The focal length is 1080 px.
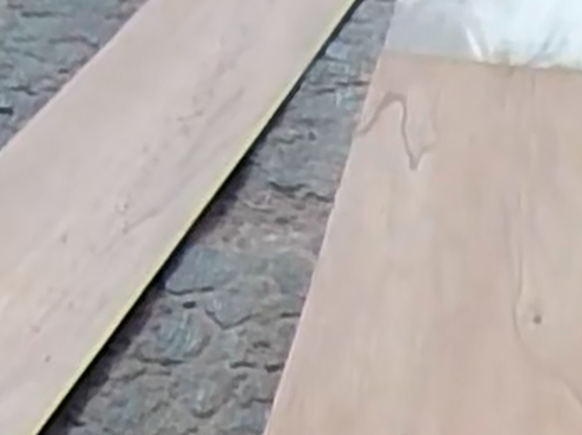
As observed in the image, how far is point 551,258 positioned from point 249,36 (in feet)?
1.736

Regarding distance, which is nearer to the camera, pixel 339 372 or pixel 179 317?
pixel 339 372

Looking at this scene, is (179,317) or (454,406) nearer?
(454,406)

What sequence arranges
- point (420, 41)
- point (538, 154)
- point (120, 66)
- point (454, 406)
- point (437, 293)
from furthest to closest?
point (120, 66)
point (420, 41)
point (538, 154)
point (437, 293)
point (454, 406)

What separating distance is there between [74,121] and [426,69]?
0.351 metres

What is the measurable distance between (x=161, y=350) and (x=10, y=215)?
221 mm

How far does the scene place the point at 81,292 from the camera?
2.858ft

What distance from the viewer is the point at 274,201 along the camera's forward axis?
976mm

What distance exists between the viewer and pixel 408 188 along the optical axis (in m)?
0.811

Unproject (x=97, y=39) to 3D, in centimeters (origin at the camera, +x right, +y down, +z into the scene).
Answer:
(-21.5, -19.7, 118.1)

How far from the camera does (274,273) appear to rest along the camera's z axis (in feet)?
2.954

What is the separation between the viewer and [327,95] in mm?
1076

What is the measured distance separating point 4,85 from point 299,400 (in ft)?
1.975

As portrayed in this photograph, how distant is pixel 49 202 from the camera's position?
96.2cm

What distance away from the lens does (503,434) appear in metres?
0.639

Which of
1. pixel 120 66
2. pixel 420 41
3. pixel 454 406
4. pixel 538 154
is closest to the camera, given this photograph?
pixel 454 406

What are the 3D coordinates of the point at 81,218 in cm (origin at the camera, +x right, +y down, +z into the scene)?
(-18.4, 0.1, 93.7)

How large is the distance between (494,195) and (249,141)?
12.08 inches

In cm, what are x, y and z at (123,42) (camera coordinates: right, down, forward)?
(-18.3, -19.1, 116.7)

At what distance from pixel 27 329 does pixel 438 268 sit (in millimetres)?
323

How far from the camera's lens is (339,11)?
1160mm

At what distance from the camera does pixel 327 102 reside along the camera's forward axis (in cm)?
107.0

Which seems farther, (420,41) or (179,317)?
(420,41)
